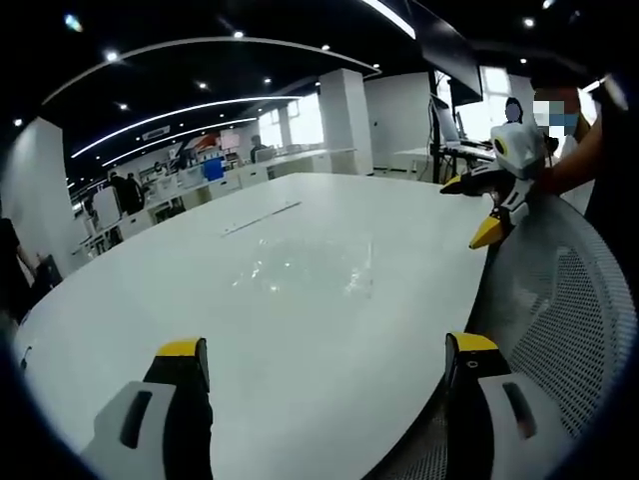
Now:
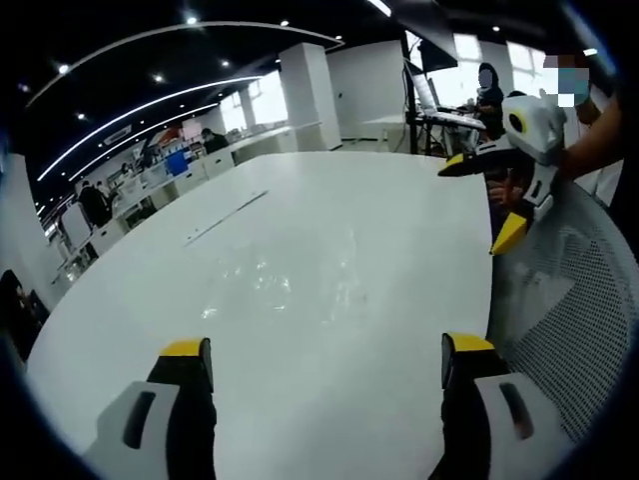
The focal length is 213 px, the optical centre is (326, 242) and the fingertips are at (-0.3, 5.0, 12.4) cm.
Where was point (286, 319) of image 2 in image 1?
[302, 316]
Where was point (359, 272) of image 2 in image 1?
[374, 278]
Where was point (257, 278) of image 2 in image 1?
[276, 278]
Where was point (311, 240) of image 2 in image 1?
[331, 245]
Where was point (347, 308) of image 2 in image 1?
[359, 309]
